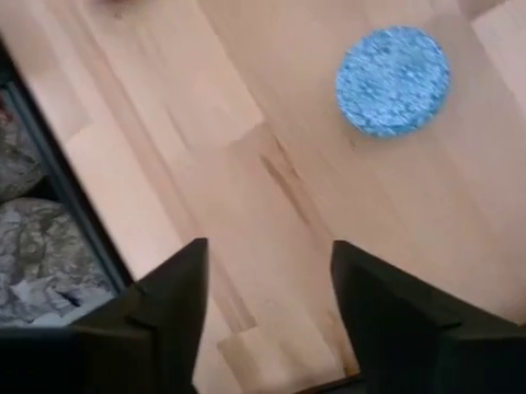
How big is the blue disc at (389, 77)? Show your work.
True size ≈ 5.9 cm
Opposite edges: (364, 39), (421, 125)
Size in the image = √((421 - 364)² + (125 - 39)²) = 103 px
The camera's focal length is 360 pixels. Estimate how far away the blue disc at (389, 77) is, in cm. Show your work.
Depth = focal length · true size / size in the image = 360 · 5.9 / 103 = 20.6 cm
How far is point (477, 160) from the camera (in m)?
0.22
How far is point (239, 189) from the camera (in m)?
0.28
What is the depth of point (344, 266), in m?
0.09
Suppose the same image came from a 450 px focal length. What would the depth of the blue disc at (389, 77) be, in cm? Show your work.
Depth = focal length · true size / size in the image = 450 · 5.9 / 103 = 25.8 cm
